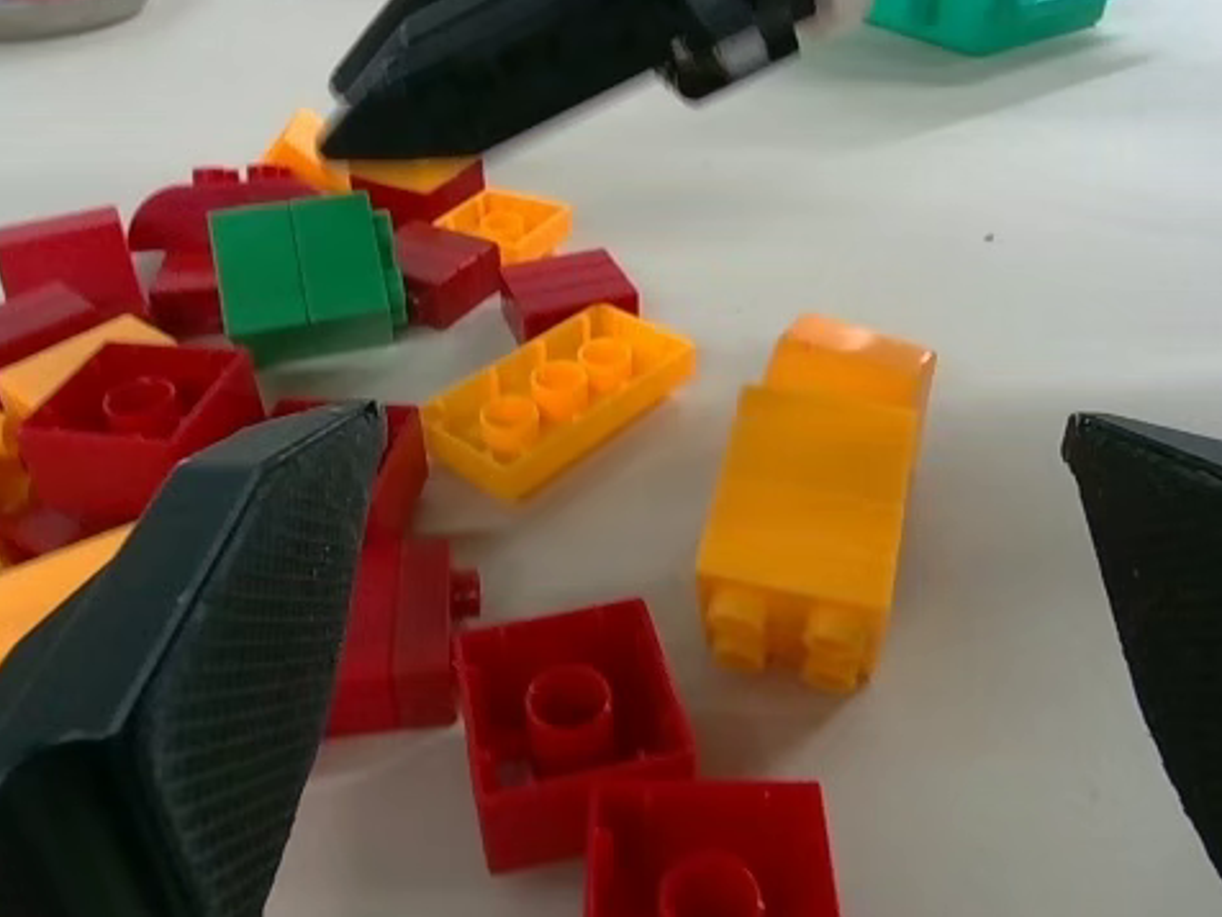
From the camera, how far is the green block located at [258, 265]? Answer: It's roughly 24.5cm from the lens.
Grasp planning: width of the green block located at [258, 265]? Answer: It's about 1.9cm across.
